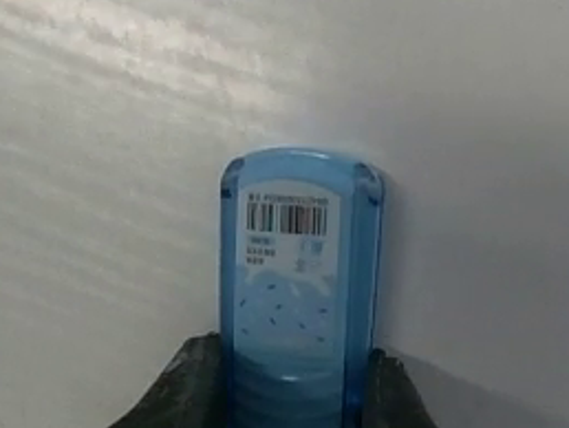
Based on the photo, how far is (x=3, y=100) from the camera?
0.490 ft

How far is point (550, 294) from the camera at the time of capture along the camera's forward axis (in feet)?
0.484

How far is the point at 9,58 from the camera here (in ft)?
0.489

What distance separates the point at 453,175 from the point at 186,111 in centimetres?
4.6

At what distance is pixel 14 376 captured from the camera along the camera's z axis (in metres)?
0.152

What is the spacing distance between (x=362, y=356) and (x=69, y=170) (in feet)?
0.192

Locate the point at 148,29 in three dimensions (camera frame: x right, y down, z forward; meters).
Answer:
(-0.022, -0.030, 0.148)

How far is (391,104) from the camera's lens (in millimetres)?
147

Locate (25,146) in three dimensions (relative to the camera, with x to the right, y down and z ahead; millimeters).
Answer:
(-43, -11, 150)

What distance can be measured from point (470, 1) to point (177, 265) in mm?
66

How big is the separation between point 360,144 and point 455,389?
46 millimetres

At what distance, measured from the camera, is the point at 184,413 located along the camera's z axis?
0.109 m

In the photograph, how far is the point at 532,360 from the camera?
14.8 cm

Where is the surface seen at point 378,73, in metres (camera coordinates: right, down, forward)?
(0.016, -0.023, 0.147)

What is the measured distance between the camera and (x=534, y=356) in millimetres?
148

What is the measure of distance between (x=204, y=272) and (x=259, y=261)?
0.055ft

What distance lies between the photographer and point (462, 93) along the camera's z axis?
146mm
